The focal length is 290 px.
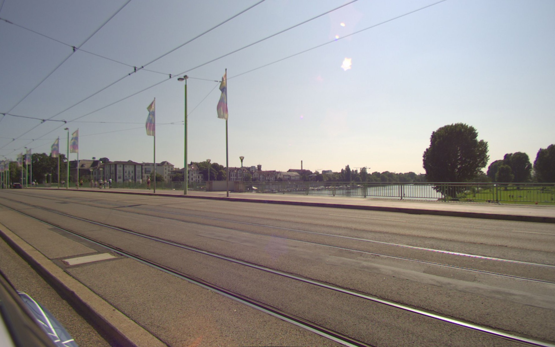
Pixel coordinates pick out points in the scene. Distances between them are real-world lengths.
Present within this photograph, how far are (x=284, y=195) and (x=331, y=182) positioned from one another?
4.41 meters

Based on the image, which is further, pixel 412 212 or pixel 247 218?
pixel 412 212

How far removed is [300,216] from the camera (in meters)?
11.7

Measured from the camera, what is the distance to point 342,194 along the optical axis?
2121 centimetres

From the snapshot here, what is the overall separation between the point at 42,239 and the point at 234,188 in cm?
2194

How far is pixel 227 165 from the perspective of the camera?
74.5 feet

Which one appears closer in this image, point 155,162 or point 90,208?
point 90,208

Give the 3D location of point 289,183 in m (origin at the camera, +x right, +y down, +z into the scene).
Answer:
(1.40, 0.87, 24.46)

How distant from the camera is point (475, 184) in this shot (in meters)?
16.0

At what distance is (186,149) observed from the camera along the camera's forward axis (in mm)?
26750

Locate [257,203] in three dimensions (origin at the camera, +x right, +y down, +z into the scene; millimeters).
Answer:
(-1034, 2036, 19483)

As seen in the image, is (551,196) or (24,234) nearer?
(24,234)

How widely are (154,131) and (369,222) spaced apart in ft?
88.6

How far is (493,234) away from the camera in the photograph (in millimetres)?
7552

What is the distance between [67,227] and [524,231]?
43.9ft

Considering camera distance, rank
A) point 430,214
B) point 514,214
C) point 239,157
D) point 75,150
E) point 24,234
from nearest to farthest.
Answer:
point 24,234 → point 514,214 → point 430,214 → point 239,157 → point 75,150

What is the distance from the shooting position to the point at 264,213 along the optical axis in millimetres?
13132

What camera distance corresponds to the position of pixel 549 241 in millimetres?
6720

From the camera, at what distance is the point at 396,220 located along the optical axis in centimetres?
1042

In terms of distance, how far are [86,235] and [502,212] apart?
14393 millimetres

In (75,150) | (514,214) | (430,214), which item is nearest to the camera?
(514,214)

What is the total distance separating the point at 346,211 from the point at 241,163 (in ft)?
52.8

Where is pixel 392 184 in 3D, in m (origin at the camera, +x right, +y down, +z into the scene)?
(7.79, 0.79, 18.87)
